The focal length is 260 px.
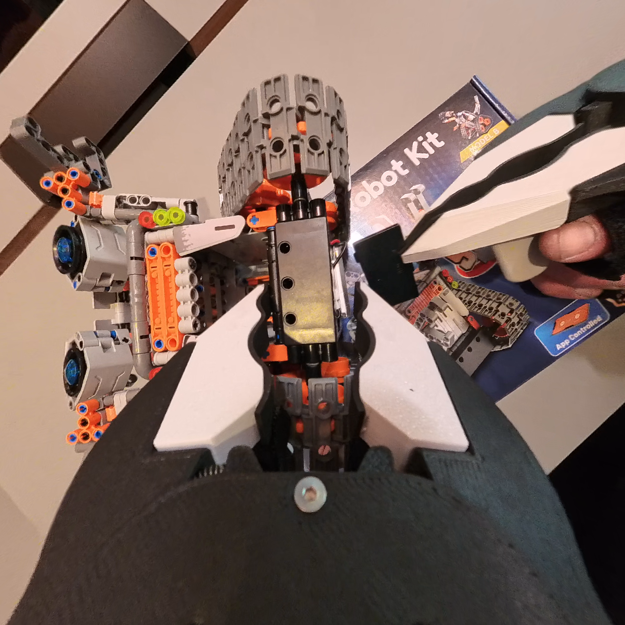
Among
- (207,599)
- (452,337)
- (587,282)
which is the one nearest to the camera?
(207,599)

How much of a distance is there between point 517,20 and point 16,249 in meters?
0.612

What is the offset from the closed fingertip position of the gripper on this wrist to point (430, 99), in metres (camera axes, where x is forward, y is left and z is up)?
(0.126, -0.125, 0.210)

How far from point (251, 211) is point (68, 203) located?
11.3 cm

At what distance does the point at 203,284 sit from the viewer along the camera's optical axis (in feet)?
0.475

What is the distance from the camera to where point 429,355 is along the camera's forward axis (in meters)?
0.086

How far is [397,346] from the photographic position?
90mm

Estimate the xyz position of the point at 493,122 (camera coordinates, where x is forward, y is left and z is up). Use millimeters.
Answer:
(217, -150, 157)

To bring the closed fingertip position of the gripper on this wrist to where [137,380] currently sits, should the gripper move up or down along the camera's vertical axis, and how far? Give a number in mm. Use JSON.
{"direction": "down", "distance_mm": 59}

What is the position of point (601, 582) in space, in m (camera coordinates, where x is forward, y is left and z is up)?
(0.211, -0.233, -0.217)

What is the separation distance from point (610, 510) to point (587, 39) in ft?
1.470

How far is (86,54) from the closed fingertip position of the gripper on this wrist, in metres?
0.430

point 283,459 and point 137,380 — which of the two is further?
point 137,380

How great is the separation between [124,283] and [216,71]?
0.955 ft

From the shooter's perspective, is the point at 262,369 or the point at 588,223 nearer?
the point at 262,369

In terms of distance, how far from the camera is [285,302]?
117mm

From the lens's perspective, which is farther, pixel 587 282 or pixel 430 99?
pixel 430 99

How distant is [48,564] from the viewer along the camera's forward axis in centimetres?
4.4

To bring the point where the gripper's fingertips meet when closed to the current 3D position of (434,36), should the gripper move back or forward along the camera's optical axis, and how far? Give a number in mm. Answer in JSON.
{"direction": "forward", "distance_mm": 127}

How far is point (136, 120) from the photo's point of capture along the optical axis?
315mm

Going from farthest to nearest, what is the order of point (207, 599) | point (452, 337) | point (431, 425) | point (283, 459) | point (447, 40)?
1. point (447, 40)
2. point (452, 337)
3. point (283, 459)
4. point (431, 425)
5. point (207, 599)

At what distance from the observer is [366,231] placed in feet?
0.734

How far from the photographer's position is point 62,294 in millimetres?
308

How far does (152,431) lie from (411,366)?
0.240 feet

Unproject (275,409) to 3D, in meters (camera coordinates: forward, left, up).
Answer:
(0.111, 0.016, -0.041)

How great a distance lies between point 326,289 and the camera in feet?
0.376
